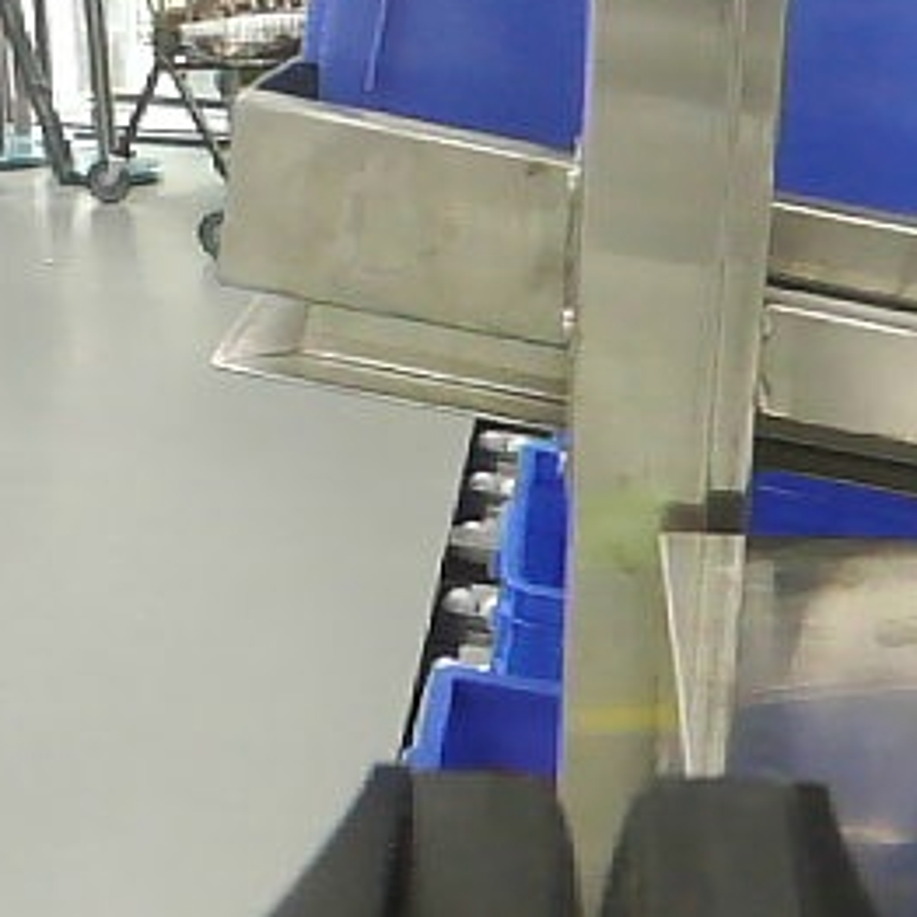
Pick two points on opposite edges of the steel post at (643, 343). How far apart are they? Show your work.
Physical size ≈ 6.1 cm
Opposite edges: (572, 340), (757, 349)
Size in pixels = √((757 - 572)² + (349 - 340)²) = 185 px
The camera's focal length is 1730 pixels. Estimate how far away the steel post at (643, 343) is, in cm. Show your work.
Distance = focal length · physical size / size in pixels = 1730 · 6.1 / 185 = 57.0 cm
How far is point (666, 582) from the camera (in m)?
0.54
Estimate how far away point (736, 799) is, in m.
0.11
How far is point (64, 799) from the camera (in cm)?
173.9
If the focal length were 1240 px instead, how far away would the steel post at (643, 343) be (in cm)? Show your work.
Distance = focal length · physical size / size in pixels = 1240 · 6.1 / 185 = 40.9 cm
